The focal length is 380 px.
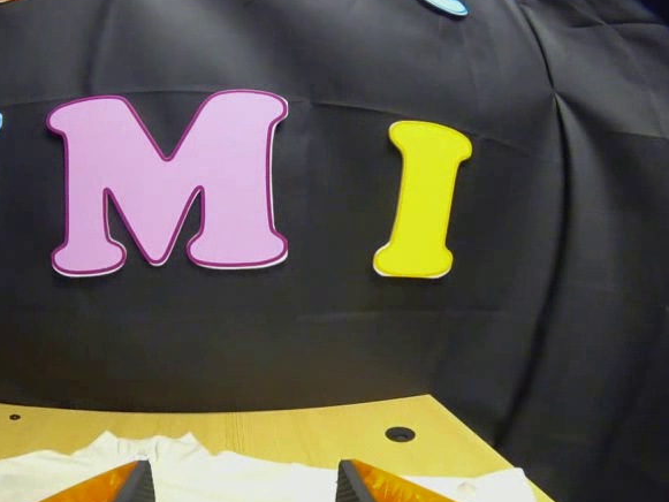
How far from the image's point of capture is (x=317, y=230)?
591 millimetres

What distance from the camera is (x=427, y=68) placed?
624 mm

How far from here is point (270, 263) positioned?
1.851ft

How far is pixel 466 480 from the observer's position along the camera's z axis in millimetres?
428

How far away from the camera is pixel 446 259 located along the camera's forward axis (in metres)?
0.688

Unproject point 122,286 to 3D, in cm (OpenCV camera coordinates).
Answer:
(-31.7, 5.4, 49.0)

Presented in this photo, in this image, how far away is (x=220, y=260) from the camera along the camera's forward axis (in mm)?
534

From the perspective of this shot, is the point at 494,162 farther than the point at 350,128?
Yes

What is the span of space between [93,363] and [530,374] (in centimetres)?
90.2

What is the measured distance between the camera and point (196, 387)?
571 millimetres

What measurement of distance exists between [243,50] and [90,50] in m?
0.239

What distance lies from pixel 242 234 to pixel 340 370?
338 millimetres

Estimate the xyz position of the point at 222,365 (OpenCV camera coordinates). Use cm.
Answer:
(-18.5, 22.0, 57.7)

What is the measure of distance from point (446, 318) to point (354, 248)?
0.872 feet

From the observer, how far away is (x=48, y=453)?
0.351 m

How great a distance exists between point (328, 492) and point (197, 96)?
2.189ft

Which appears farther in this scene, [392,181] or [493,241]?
[493,241]

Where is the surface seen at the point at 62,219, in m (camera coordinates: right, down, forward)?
(-0.384, -0.068, 0.430)

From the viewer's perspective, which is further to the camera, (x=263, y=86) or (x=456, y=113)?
(x=456, y=113)

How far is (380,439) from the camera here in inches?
22.05

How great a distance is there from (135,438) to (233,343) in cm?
25.6
